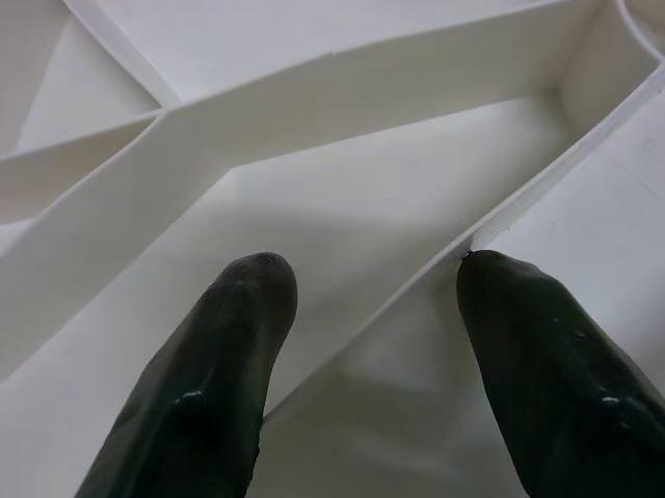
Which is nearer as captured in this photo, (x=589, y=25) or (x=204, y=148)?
(x=589, y=25)

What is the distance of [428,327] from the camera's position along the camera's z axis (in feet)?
0.34

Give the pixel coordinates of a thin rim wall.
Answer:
(416, 291)

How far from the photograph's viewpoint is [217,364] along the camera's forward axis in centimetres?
6.1

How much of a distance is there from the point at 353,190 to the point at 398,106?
0.090 feet

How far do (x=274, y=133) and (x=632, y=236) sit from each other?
0.10m

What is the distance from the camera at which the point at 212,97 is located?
13.0 centimetres

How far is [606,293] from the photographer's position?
102 millimetres

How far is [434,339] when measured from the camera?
101 millimetres

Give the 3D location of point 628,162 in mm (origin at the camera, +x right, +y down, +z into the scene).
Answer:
(75, -22, 107)

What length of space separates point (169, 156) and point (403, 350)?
0.09 metres

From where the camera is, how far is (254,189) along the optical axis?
0.444 feet

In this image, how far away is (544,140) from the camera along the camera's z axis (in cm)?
11.6

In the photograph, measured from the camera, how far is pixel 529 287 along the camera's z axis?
0.07m

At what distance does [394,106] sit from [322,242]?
4.4cm

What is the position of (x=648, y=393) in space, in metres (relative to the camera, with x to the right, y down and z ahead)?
(0.041, 0.019, 0.055)

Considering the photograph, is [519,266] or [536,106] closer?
[519,266]
